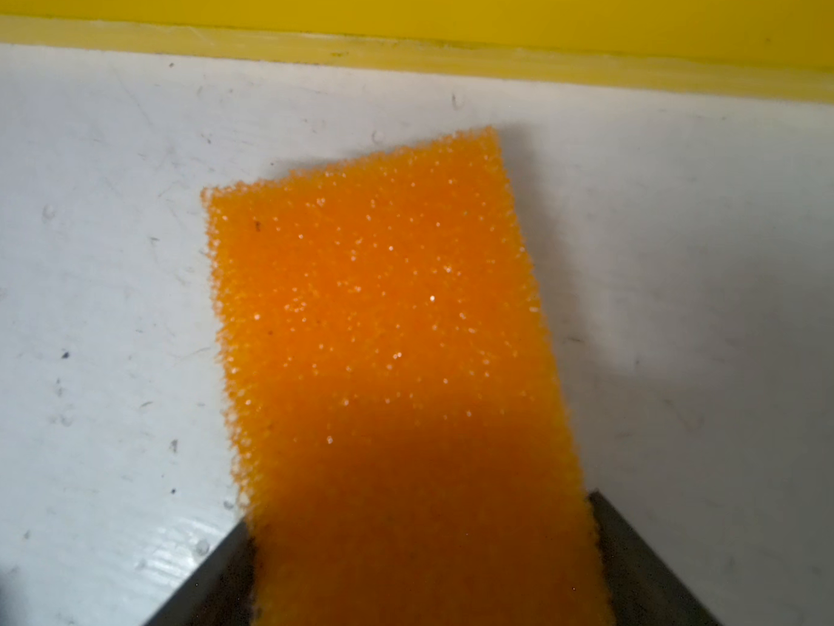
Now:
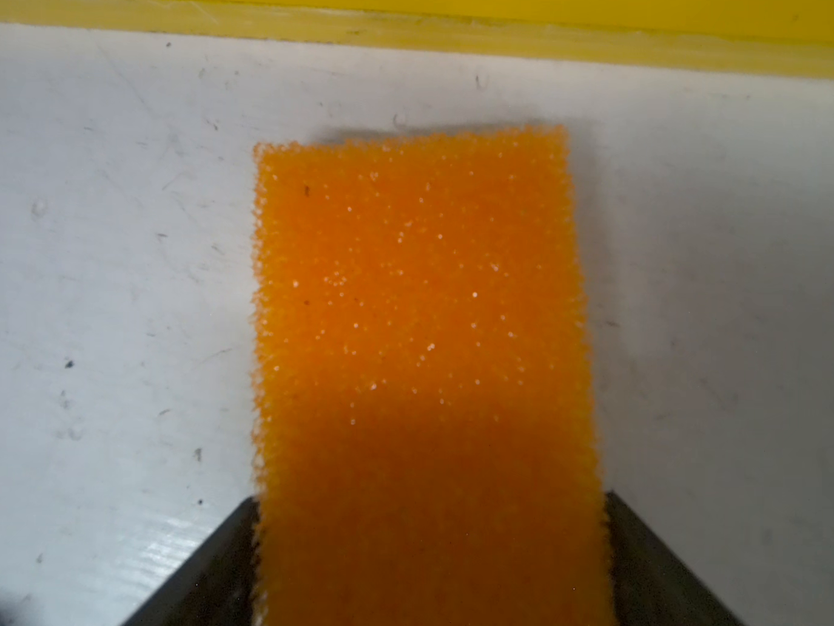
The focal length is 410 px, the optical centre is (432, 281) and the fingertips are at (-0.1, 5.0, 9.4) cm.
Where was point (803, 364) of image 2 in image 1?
[775, 389]
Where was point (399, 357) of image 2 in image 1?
[367, 370]
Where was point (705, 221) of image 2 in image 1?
[675, 241]
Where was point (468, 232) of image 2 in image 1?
[417, 240]
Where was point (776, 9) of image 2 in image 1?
[748, 33]
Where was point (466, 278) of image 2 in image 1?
[422, 284]
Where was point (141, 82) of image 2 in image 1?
[145, 99]
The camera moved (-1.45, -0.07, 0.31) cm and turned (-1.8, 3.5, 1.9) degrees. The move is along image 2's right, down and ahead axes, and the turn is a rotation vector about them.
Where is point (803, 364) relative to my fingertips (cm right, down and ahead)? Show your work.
Same point in image 1: (775, 389)
Lens distortion: small
Corrected for the turn = (775, 389) rotated by (1.8, -3.5, -1.9) degrees = (735, 360)
Parallax in x = 735 - 803 = -68 px
Pixels from centre = 735 - 432 = 303 px
Depth = (focal length * move right - pixels from centre * move ahead) / parallax = (410 * (-1.45) - 303 * 0.31) / (-68) = (-594.5 - 93.93) / (-68) = -688.43 / (-68) = 10.1 cm
Right of the camera ≈ 9.2 cm
Down from the camera ≈ 1.9 cm
From the fingertips = (right, down, depth) - fingertips = (9.2, 1.9, 10.1) - (-0.1, 5.0, 9.4) = (9.3, -3.1, 0.7) cm
If I closed now, would that point be between the fingertips? no
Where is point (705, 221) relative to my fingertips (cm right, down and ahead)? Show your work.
Same point in image 1: (675, 241)
Lens distortion: small
Corrected for the turn = (675, 241) rotated by (1.8, -3.5, -1.9) degrees = (642, 222)
Parallax in x = 642 - 705 = -63 px
Pixels from centre = 642 - 432 = 210 px
Depth = (focal length * move right - pixels from centre * move ahead) / parallax = (410 * (-1.45) - 210 * 0.31) / (-63) = (-594.5 - 65.1) / (-63) = -659.6 / (-63) = 10.5 cm
Right of the camera = (x - centre x) * depth / focal length = (705 - 432) * 10.5 / 410 = 7.0 cm
Down from the camera = (y - centre y) * depth / focal length = (221 - 281) * 10.5 / 410 = -1.5 cm
From the fingertips = (right, down, depth) - fingertips = (7.0, -1.5, 10.5) - (-0.1, 5.0, 9.4) = (7.1, -6.5, 1.1) cm
If I closed now, would that point be between the fingertips? no
